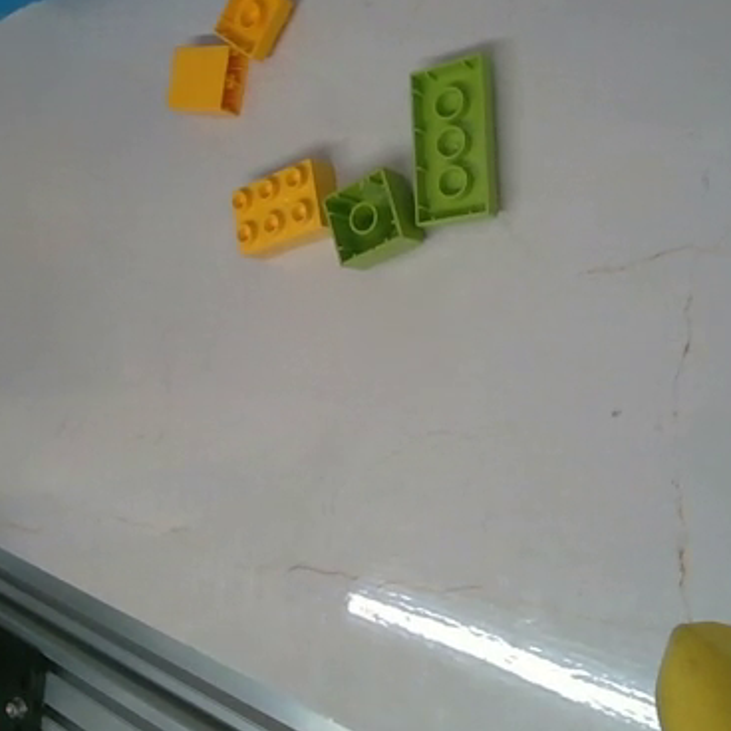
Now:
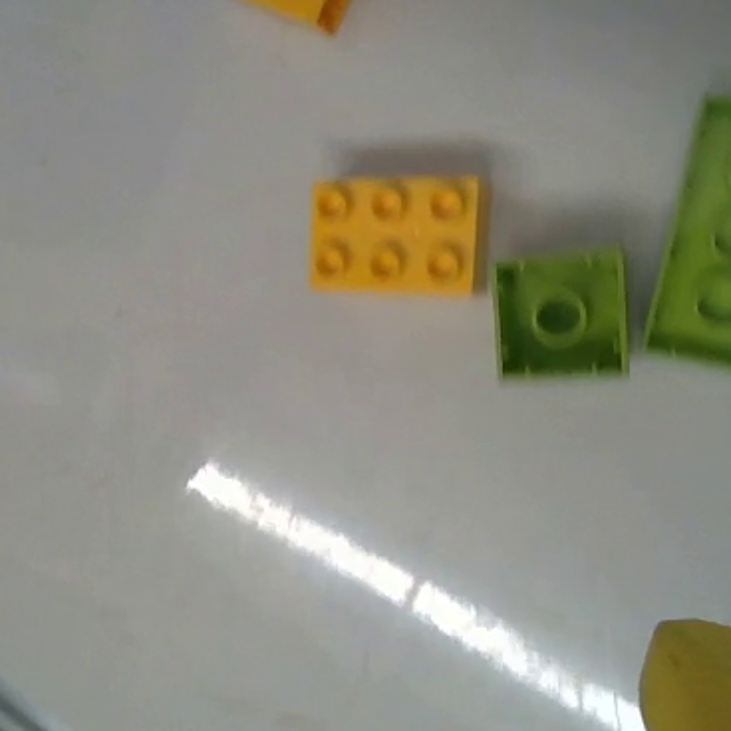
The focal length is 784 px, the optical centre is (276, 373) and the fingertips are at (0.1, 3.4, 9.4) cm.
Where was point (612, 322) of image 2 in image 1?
[388, 209]
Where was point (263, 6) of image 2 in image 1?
[197, 112]
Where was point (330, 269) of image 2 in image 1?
[246, 237]
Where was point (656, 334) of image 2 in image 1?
[423, 213]
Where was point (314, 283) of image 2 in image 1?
[241, 250]
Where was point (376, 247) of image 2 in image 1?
[266, 216]
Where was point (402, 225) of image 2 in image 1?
[276, 198]
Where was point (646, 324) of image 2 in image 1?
[415, 209]
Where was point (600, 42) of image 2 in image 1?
[366, 68]
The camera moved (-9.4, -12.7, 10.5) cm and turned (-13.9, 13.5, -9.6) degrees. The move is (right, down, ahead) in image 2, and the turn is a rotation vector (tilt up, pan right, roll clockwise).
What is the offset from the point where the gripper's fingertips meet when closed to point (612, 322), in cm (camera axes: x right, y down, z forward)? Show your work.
Match in image 1: (388, 209)
Lens distortion: small
Without the rotation = (388, 209) rotated by (13.9, -13.5, 9.6) degrees = (248, 6)
Disparity in x = 248 − 612 = -364 px
Pixels from centre = 248 − 276 = -28 px
Depth = (focal length × move right − pixels from centre × move ahead) / disparity = (784 × (-9.4) − (-28) × 10.5) / (-364) = (-7369.6 − (-294)) / (-364) = -7075.6 / (-364) = 19.4 cm
Right of the camera = (x − centre x) × depth / focal length = (612 − 276) × 19.4 / 784 = 8.3 cm
Down from the camera = (y − centre y) × depth / focal length = (322 − 373) × 19.4 / 784 = -1.3 cm
Offset = (right, down, depth) − fingertips = (8.3, -1.3, 19.4) − (0.1, 3.4, 9.4) = (8.2, -4.7, 10.0) cm
Between the fingers? no
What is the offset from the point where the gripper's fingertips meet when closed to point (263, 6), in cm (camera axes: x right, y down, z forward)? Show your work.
Match in image 1: (197, 112)
Lens distortion: small
Without the rotation = (197, 112) rotated by (13.9, -13.5, 9.6) degrees = (51, -173)
Disparity in x = 51 − 263 = -212 px
Pixels from centre = 51 − 276 = -225 px
Depth = (focal length × move right − pixels from centre × move ahead) / disparity = (784 × (-9.4) − (-225) × 10.5) / (-212) = (-7369.6 − (-2362.5)) / (-212) = -5007.1 / (-212) = 23.6 cm
Right of the camera = (x − centre x) × depth / focal length = (263 − 276) × 23.6 / 784 = -0.4 cm
Down from the camera = (y − centre y) × depth / focal length = (6 − 373) × 23.6 / 784 = -11.0 cm
Offset = (right, down, depth) − fingertips = (-0.4, -11.0, 23.6) − (0.1, 3.4, 9.4) = (-0.5, -14.4, 14.2) cm
Between the fingers? no
